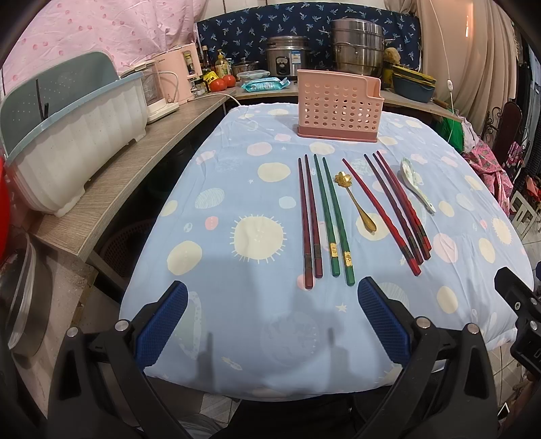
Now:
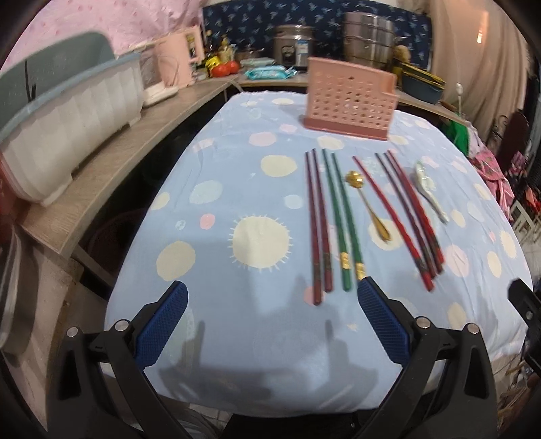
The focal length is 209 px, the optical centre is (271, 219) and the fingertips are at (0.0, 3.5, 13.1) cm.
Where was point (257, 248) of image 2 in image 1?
[256, 243]
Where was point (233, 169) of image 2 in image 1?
[233, 177]
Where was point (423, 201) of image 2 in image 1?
[410, 195]
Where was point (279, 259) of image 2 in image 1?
[274, 251]
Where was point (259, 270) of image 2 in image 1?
[258, 261]
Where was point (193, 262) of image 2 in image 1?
[200, 258]
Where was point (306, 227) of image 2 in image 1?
[299, 224]
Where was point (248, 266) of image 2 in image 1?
[248, 259]
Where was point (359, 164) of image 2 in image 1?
[348, 165]
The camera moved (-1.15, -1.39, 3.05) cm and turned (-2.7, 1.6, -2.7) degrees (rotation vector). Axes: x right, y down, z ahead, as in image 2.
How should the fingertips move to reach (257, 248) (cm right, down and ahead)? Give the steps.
Same point in image 1: (256, 243)
Lens distortion: small
With the camera's turn undone = (256, 243) rotated by (2.7, -1.6, 2.7) degrees = (249, 232)
Disparity in y = 232 - 248 = -16 px
Pixels from centre = 232 - 219 = 13 px
Depth = (focal length · move down - pixels from centre · move ahead) / disparity = (209 · (-1.39) - 13 · 3.05) / (-16) = (-290.51 - 39.65) / (-16) = -330.16 / (-16) = 20.6 cm
Right of the camera = (x - centre x) · depth / focal length = (257 - 271) · 20.6 / 209 = -1.4 cm
Down from the camera = (y - centre y) · depth / focal length = (248 - 219) · 20.6 / 209 = 2.9 cm
From the fingertips = (right, down, depth) - fingertips = (-1.4, 2.9, 20.6) - (0.0, 3.5, 13.1) = (-1.4, -0.6, 7.5) cm
Between the fingers? no
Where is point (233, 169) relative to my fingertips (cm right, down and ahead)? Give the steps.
Same point in image 1: (233, 177)
Lens distortion: small
With the camera's turn undone = (233, 177) rotated by (2.7, -1.6, 2.7) degrees = (229, 164)
Disparity in y = 164 - 169 = -5 px, too small to triangulate
Depth by eye ≈ 29.7 cm
Right of the camera ≈ -5.5 cm
Down from the camera ≈ -7.3 cm
From the fingertips = (right, down, depth) - fingertips = (-5.5, -7.3, 29.7) - (0.0, 3.5, 13.1) = (-5.5, -10.8, 16.6) cm
Between the fingers? no
